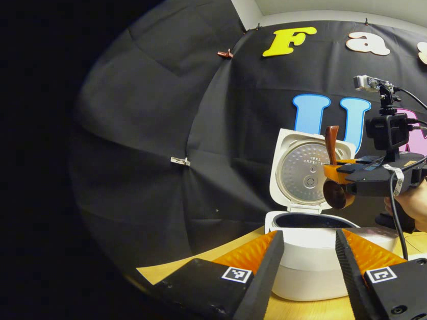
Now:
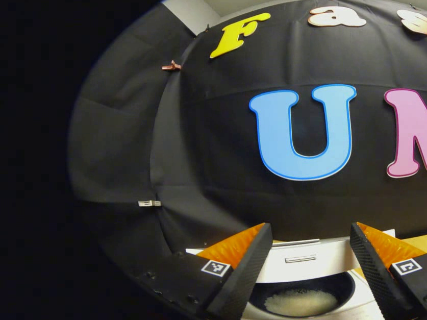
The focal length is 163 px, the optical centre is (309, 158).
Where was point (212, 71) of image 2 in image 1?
[264, 67]
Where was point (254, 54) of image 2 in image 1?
[301, 61]
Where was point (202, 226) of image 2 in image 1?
[220, 192]
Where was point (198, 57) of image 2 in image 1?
[249, 51]
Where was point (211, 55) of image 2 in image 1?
[264, 54]
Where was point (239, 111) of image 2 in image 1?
[283, 103]
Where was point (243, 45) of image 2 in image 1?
[293, 52]
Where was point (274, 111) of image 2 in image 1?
[311, 108]
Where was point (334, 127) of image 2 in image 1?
[351, 129]
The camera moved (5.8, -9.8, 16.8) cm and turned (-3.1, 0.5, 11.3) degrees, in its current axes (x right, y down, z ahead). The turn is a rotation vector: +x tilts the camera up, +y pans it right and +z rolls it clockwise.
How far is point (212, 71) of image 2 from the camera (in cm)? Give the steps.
In image 1: (264, 67)
Lens distortion: too large to triangulate
Depth by eye ≈ 49.2 cm
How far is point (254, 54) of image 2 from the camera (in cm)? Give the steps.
In image 1: (301, 61)
Lens distortion: too large to triangulate
Depth by eye ≈ 46.2 cm
